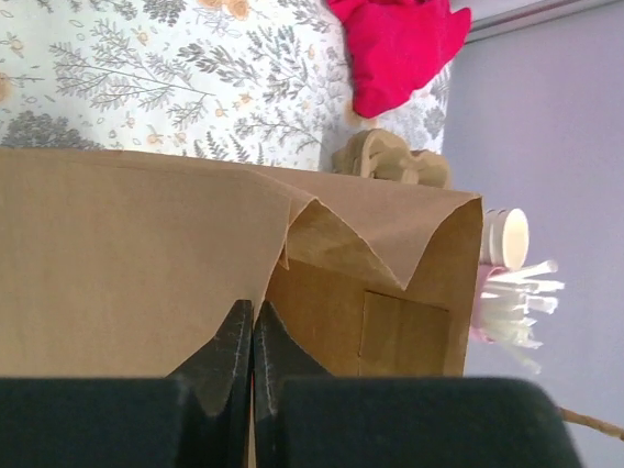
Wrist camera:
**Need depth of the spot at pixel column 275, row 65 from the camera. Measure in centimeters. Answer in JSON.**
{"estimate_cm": 56.7}

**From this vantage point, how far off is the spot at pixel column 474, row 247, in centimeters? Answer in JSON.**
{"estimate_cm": 20.5}

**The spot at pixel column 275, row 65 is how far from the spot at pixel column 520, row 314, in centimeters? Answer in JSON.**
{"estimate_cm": 41.6}

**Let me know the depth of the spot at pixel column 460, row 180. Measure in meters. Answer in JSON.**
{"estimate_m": 0.909}

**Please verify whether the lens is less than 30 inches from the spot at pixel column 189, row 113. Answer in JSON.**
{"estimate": true}

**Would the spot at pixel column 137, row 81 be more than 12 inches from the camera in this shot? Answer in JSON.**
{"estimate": true}

